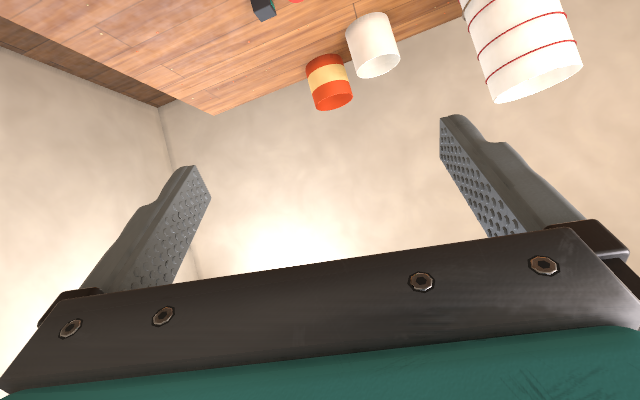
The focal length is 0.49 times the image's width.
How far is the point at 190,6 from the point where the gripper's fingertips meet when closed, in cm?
112.3

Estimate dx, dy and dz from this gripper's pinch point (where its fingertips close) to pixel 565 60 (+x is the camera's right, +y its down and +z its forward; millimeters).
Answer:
(787, -428, 893)

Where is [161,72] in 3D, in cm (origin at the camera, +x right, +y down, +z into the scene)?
(-63.8, -51.3, 131.5)

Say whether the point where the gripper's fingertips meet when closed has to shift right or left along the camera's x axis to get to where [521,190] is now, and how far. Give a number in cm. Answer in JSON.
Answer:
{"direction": "right", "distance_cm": 5.7}

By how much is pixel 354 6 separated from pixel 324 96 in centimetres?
39.0

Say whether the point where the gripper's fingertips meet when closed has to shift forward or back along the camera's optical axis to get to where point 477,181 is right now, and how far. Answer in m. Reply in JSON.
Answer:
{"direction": "back", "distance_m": 0.044}

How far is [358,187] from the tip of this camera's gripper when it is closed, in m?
2.461

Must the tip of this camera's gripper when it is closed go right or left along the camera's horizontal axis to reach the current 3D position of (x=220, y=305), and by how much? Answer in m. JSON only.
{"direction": "left", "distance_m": 0.018}

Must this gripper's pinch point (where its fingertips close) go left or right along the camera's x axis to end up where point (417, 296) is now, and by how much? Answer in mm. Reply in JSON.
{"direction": "right", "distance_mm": 19}

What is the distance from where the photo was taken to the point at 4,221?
1663mm

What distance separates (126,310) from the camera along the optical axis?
68 millimetres

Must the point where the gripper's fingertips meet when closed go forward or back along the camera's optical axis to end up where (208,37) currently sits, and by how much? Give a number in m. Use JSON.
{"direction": "forward", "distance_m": 1.034}

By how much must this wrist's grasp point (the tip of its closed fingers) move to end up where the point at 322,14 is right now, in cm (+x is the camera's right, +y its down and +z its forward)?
(1.1, -68.3, 108.2)

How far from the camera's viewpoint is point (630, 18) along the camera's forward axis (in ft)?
7.072

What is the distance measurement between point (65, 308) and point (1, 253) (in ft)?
7.134

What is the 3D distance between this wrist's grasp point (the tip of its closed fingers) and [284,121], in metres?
2.703

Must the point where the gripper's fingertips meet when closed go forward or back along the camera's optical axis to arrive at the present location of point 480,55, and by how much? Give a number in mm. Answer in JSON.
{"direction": "forward", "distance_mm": 1072}

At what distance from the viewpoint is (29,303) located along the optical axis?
65.51 inches

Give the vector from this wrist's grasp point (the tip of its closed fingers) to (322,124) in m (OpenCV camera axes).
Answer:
(0.022, -0.600, 2.524)

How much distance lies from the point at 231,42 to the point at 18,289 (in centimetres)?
162.2
